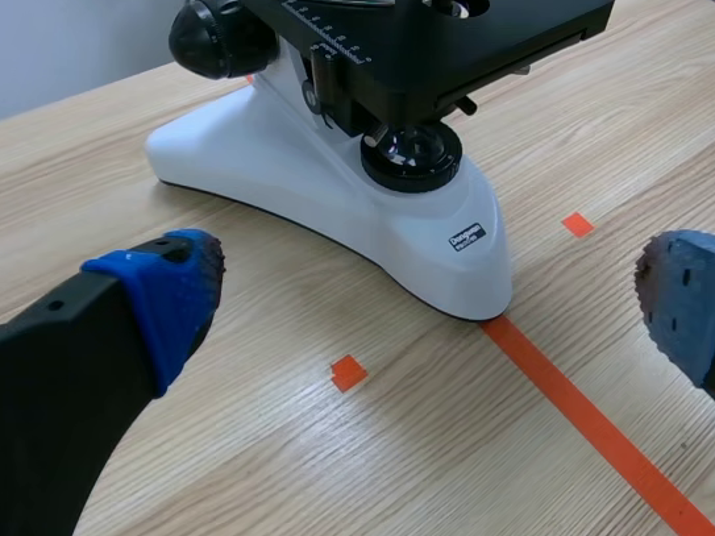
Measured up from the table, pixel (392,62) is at 18 centimeters.
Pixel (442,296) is 3 centimeters above the table.
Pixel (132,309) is 23 centimeters above the table.
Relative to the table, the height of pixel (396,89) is 18 centimeters.
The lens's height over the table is 30 centimeters.
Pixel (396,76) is 18 centimeters above the table.
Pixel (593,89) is 0 centimeters above the table.
